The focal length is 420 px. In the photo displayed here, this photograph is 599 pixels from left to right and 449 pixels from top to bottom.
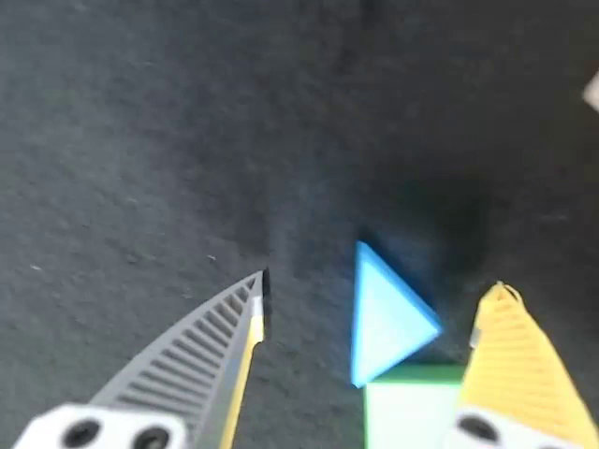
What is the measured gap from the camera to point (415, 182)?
0.113 metres

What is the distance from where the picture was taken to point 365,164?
0.111 metres

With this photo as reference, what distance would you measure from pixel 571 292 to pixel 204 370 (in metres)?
0.103

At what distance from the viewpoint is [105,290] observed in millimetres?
127

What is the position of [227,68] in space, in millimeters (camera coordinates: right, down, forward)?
(-15, -36, 101)

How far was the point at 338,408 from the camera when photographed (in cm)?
14.3

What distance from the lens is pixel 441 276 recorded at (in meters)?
0.122

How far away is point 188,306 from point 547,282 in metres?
0.103

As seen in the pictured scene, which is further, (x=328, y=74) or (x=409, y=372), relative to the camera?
(x=409, y=372)

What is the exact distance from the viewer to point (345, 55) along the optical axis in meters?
0.099

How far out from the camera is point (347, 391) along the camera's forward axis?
140 mm

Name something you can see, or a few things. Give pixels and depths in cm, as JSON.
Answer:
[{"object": "blue triangle", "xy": [384, 318], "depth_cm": 12.2}, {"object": "green square", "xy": [413, 411], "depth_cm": 13.2}]

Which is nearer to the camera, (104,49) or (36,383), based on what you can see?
(104,49)

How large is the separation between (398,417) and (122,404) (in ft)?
0.291

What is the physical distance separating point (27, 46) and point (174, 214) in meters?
0.053

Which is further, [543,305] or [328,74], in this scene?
[543,305]

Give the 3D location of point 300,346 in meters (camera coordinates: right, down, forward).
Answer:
(0.004, 0.040, 0.132)

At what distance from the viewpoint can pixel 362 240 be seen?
12.0 centimetres
